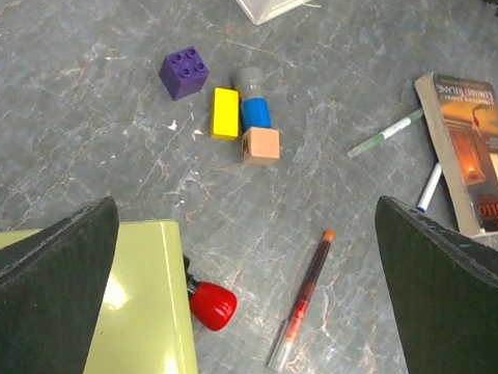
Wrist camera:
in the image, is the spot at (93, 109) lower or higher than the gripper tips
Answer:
higher
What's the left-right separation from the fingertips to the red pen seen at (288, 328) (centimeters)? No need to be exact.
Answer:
right 4
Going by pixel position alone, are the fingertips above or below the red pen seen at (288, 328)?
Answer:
above
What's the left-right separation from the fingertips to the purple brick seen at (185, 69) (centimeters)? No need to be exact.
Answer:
left 6
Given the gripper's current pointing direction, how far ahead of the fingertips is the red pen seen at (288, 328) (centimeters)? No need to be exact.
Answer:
5
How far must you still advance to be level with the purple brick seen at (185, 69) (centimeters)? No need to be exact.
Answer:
24
